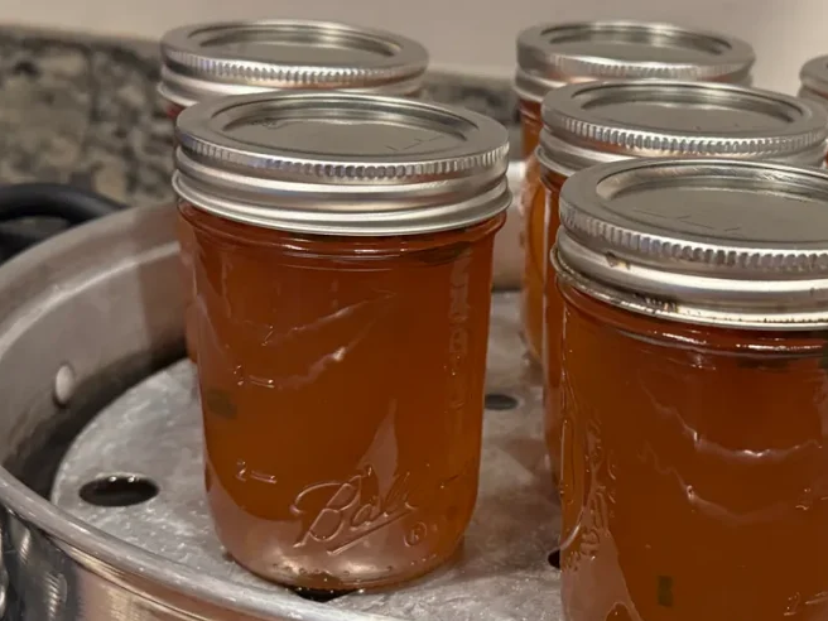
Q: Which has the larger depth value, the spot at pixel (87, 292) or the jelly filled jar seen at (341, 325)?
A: The spot at pixel (87, 292)
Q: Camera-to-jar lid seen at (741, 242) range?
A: About 35.5 cm
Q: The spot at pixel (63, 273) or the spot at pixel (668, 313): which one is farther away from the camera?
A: The spot at pixel (63, 273)
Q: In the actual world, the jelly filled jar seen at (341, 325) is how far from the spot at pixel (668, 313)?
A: About 7.9 cm
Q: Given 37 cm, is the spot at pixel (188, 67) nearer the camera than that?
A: No
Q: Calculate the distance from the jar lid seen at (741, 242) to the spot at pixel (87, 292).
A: About 22.6 cm
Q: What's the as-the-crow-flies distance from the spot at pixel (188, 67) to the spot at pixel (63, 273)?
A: About 6.6 cm
